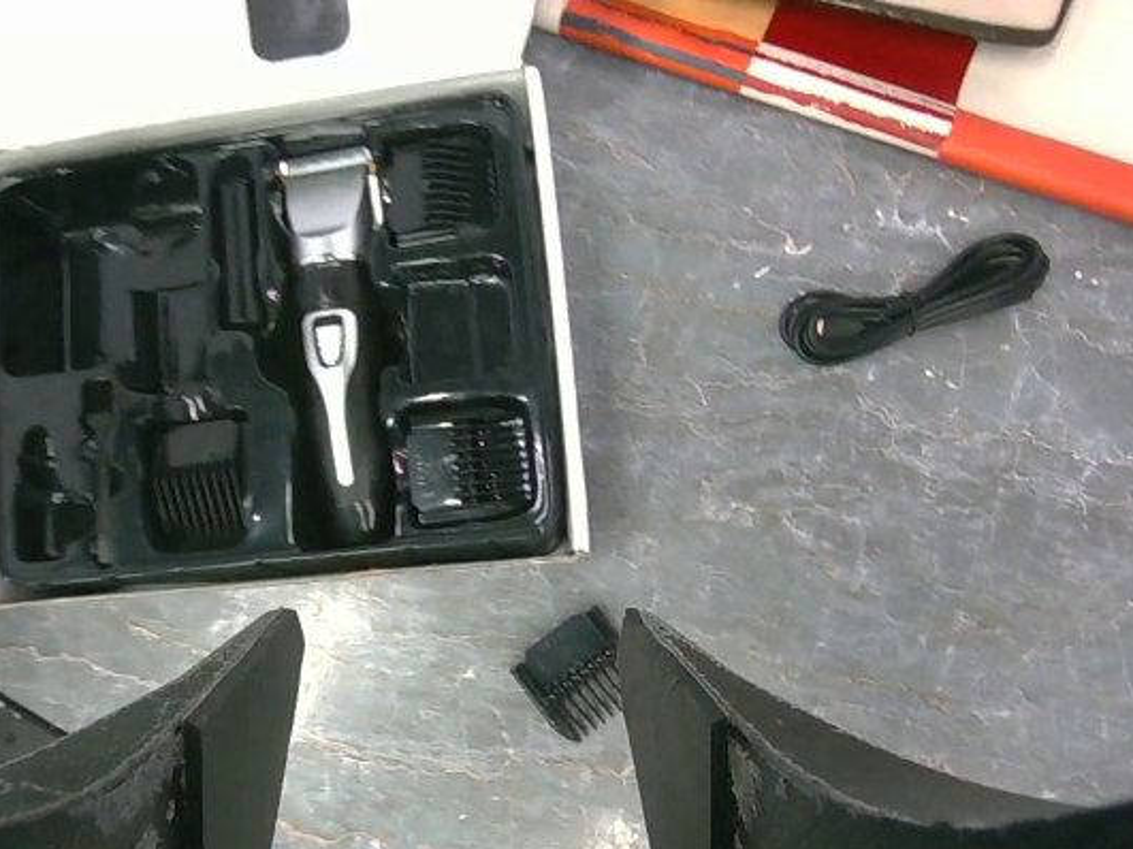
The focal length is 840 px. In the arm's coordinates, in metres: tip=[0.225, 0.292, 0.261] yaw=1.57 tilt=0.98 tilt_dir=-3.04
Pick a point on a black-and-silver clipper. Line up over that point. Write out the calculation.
Black-and-silver clipper: pixel (329, 190)
Spot straight below the gripper: (546, 615)
Gap right in the picture ≈ -0.090 m
Gap up in the picture ≈ 0.192 m
Picture right, in the arm's axes = (cos(yaw), sin(yaw)) = (cos(1.57), sin(1.57)) = (0.001, 1.000)
Picture up, in the arm's axes = (-sin(yaw), cos(yaw)) = (-1.000, 0.001)
Move = gap right × picture right + gap up × picture up = -0.090 × (0.001, 1.000) + 0.192 × (-1.000, 0.001) = (-0.192, -0.090) m
Target = tip + move = (0.225, 0.292) + (-0.192, -0.090) = (0.033, 0.202) m
Length of the move = √((-0.192)² + (-0.090)²) = 0.212 m
Lined up to begin with (within 0.02 m)? 0.212 ≥ 0.02, so no
